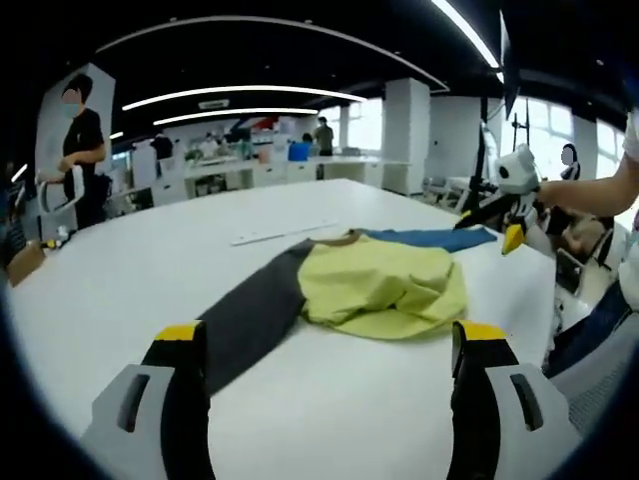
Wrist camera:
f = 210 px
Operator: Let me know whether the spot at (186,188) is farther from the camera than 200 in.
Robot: no
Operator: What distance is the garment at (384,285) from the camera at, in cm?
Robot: about 26 cm
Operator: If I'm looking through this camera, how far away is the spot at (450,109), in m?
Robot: about 3.42 m
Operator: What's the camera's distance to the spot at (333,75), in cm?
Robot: about 364 cm
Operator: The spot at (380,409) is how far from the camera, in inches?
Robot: about 6 in
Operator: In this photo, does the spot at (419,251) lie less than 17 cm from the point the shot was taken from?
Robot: no
